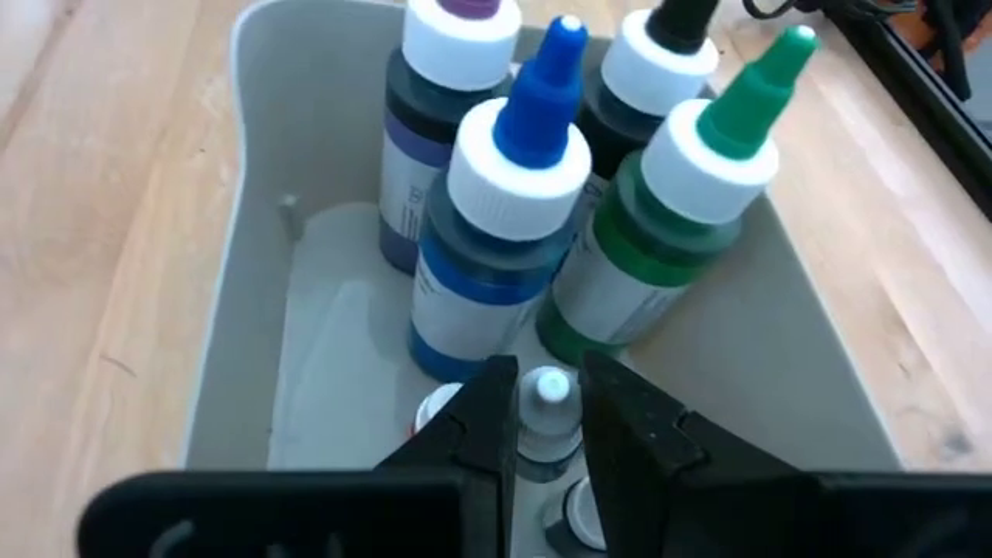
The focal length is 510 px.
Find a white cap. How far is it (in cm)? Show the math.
Position in the image: (707, 185)
Edges: (656, 133), (756, 197)
Size in the image = sqrt((756 - 656)^2 + (197 - 133)^2) = 119 px
True size ≈ 2.6 cm
Depth = focal length * true size / size in the image = 510 * 2.6 / 119 = 11.1 cm
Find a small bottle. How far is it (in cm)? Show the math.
Position in the image: (662, 225)
Edges: (641, 152), (733, 242)
Size in the image = sqrt((733 - 641)^2 + (242 - 152)^2) = 129 px
True size ≈ 3.1 cm
Depth = focal length * true size / size in the image = 510 * 3.1 / 129 = 12.3 cm
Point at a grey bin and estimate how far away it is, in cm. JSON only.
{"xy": [315, 386], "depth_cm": 15.9}
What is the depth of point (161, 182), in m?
0.19
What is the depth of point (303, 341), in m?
0.17
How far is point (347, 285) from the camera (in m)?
0.18
